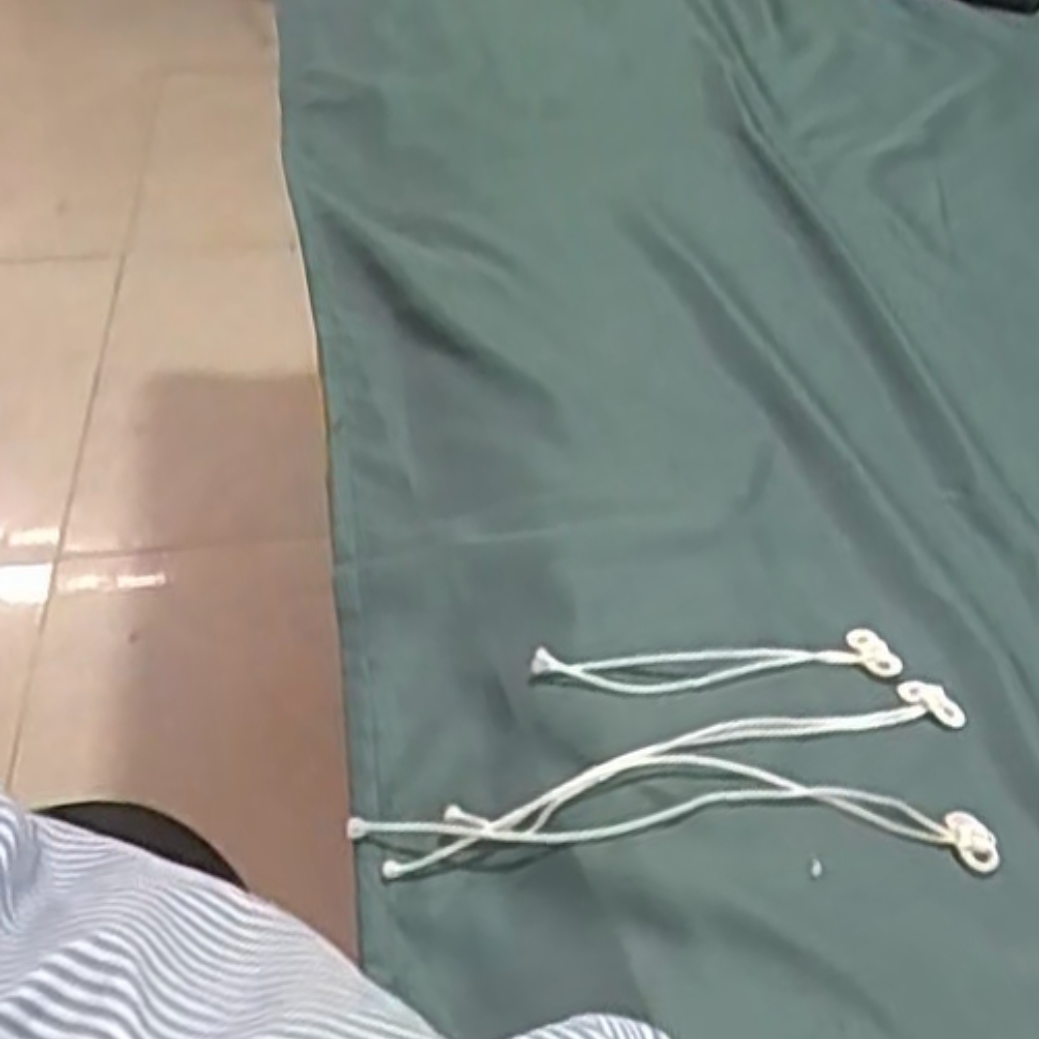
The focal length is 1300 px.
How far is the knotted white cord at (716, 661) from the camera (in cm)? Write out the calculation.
Edge pixels: (529, 678), (900, 656)
True span: about 12.6 cm
Span in the image = sqrt((900 - 529)^2 + (678 - 656)^2) = 372 px
Depth = focal length * true span / span in the image = 1300 * 12.6 / 372 = 44.0 cm
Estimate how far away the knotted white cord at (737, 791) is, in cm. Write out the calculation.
Edge pixels: (345, 831), (990, 827)
True span: about 19.7 cm
Span in the image = sqrt((990 - 345)^2 + (831 - 827)^2) = 645 px
Depth = focal length * true span / span in the image = 1300 * 19.7 / 645 = 39.7 cm
